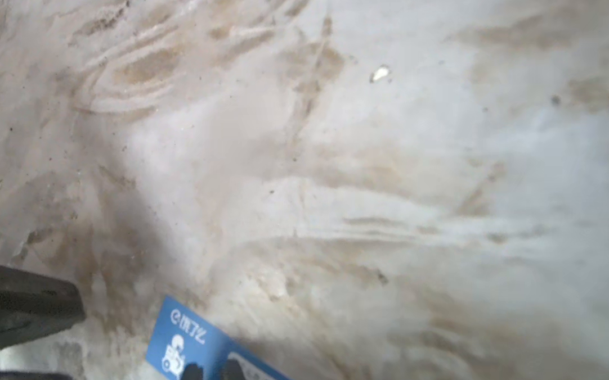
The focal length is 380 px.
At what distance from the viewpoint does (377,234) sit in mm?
92

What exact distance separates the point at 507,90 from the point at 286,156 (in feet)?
0.155

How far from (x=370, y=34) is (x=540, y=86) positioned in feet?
0.114

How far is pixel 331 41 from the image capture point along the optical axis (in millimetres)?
98

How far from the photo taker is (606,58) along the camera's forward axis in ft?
0.273

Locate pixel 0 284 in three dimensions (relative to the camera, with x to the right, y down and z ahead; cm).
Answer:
(-7.2, 2.1, 7.7)

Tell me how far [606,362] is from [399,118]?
0.052m

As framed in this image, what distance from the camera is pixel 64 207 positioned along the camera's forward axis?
12.3 cm

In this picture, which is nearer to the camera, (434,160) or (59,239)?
(434,160)

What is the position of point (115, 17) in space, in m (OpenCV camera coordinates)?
(-0.068, -0.059, 0.123)

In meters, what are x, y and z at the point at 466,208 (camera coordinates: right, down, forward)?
(0.031, 0.003, 0.087)

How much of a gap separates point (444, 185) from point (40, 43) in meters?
0.156

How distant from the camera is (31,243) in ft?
0.416

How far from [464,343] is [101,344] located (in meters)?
0.100

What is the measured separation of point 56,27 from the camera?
0.133 meters

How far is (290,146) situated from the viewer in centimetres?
9.9

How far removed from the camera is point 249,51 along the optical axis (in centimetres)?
10.5

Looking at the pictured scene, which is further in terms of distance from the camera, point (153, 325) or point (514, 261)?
point (153, 325)

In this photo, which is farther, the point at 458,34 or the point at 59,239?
the point at 59,239

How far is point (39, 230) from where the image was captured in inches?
4.96

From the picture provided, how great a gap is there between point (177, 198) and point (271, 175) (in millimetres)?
31
